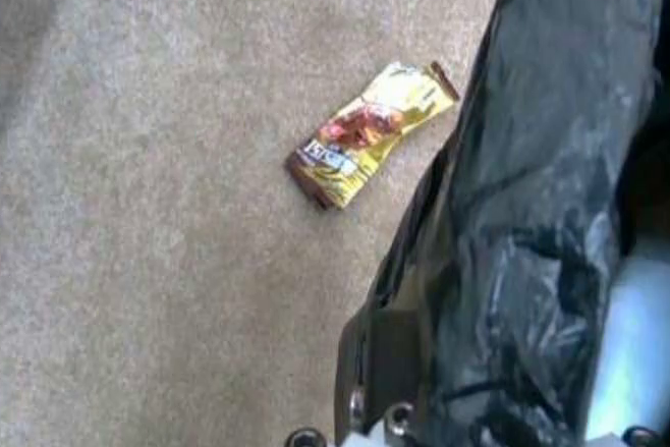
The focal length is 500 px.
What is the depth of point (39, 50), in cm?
44.4
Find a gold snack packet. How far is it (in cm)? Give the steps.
Pixel: (342, 156)
Edge pixels: (306, 191), (441, 68)
Size in the image = √((441 − 306)² + (191 − 68)²) = 183 px
Actual size ≈ 19.6 cm
Distance from the camera = focal length × actual size / size in the image = 500 × 19.6 / 183 = 53.6 cm
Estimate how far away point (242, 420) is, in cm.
43.6
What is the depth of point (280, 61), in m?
0.535
